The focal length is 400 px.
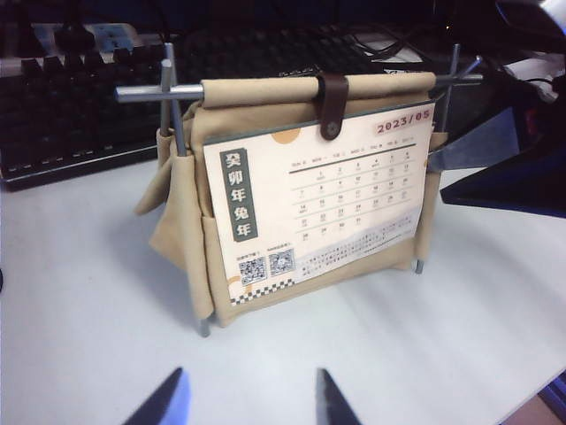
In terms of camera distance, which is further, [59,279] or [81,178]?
[81,178]

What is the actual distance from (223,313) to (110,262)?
98 mm

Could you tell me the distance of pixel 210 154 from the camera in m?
0.204

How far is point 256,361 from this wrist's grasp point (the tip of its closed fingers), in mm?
182

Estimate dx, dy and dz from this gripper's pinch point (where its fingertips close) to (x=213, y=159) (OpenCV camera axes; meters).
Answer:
(-0.030, -0.066, 0.111)

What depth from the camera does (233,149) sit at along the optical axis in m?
0.209

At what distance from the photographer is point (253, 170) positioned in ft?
0.727

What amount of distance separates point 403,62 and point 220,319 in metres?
0.531

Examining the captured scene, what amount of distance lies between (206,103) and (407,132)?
0.139 metres

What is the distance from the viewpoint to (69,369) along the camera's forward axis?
0.797ft

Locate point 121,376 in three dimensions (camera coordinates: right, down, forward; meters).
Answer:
(-0.103, 0.099, 0.245)

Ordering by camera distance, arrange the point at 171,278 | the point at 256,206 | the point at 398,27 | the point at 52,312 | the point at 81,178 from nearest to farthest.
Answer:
the point at 256,206 → the point at 52,312 → the point at 171,278 → the point at 81,178 → the point at 398,27

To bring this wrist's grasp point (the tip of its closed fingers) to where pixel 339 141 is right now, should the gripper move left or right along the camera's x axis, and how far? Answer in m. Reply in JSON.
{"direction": "right", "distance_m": 0.039}

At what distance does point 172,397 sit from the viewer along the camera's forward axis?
8.2 centimetres

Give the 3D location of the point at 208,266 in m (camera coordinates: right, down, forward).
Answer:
(-0.050, 0.032, 0.243)

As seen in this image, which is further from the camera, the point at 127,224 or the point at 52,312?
the point at 127,224

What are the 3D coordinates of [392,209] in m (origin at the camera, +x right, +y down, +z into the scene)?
(0.076, -0.003, 0.299)

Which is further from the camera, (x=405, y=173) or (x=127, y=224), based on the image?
(x=127, y=224)

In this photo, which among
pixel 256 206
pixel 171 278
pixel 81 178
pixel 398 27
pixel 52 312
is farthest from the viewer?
pixel 398 27

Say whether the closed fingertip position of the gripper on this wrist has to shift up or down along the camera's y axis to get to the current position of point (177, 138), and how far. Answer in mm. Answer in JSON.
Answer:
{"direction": "up", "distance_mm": 75}

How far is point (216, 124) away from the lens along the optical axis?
0.672 feet

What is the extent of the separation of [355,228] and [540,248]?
8.85 inches

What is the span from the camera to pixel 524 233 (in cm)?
40.8

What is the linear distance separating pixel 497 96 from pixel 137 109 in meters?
0.301

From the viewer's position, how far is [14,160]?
323 millimetres

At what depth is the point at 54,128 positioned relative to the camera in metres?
0.343

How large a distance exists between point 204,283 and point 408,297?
17.0cm
